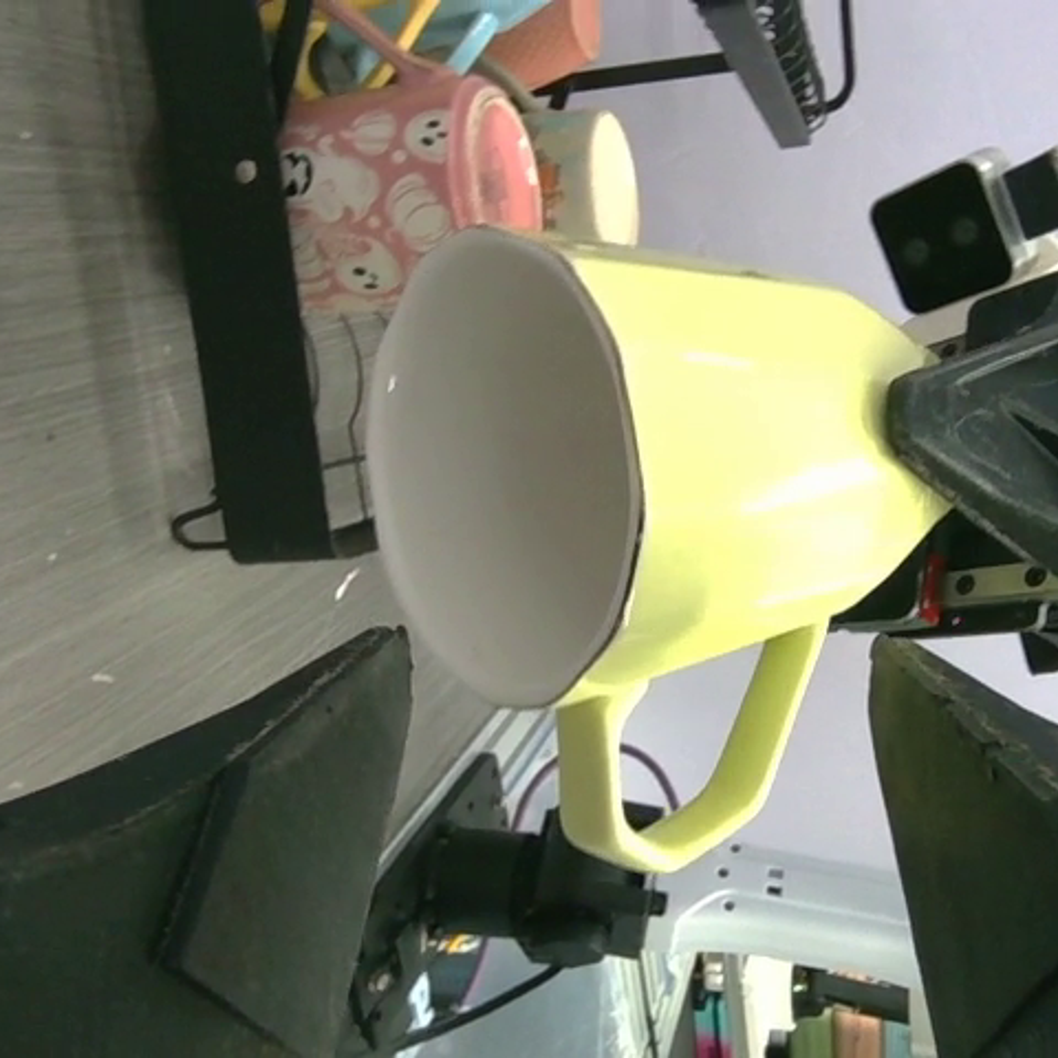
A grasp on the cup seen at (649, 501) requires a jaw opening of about 4.1 in.
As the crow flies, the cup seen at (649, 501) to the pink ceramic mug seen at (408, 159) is 10.5 in.
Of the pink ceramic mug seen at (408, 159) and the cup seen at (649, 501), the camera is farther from the pink ceramic mug.
